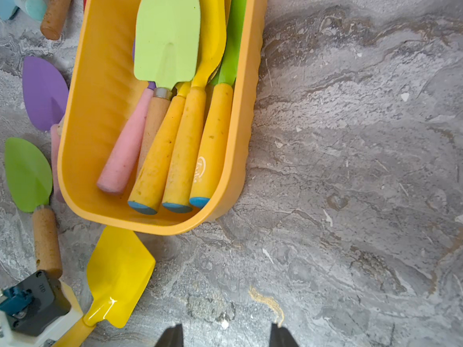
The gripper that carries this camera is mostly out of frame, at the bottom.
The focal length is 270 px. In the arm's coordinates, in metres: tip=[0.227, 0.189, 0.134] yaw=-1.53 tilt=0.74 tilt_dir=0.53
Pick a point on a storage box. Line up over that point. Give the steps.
Storage box: at (81, 128)
Going straight down, the gripper lands at: (293, 286)
Offset right in the image ≈ -0.173 m
Offset up in the image ≈ 0.125 m
Image right, in the arm's axes = (cos(yaw), sin(yaw)) = (cos(-1.53), sin(-1.53)) = (0.041, -0.999)
Image up, in the arm's axes = (-sin(yaw), cos(yaw)) = (0.999, 0.041)
Move = offset right * image right + offset up * image up = -0.173 * (0.041, -0.999) + 0.125 * (0.999, 0.041) = (0.118, 0.178) m
Goal = tip + move = (0.227, 0.189) + (0.118, 0.178) = (0.345, 0.367) m
Length of the move = sqrt(0.118^2 + 0.178^2) = 0.214 m
Lined up before the move (within 0.02 m)? 0.214 >= 0.02, so no
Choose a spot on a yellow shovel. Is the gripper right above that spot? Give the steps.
Yellow shovel: at (119, 277)
Going straight down, the gripper lands at: (293, 286)
Offset right in the image ≈ -0.154 m
Offset up in the image ≈ 0.001 m
Image right, in the arm's axes = (cos(yaw), sin(yaw)) = (cos(-1.53), sin(-1.53)) = (0.041, -0.999)
Image up, in the arm's axes = (-sin(yaw), cos(yaw)) = (0.999, 0.041)
Move = offset right * image right + offset up * image up = -0.154 * (0.041, -0.999) + 0.001 * (0.999, 0.041) = (-0.005, 0.154) m
Goal = tip + move = (0.227, 0.189) + (-0.005, 0.154) = (0.222, 0.343) m
Length of the move = sqrt((-0.005)^2 + 0.154^2) = 0.154 m
Lined up (within 0.02 m)? 0.154 >= 0.02, so no
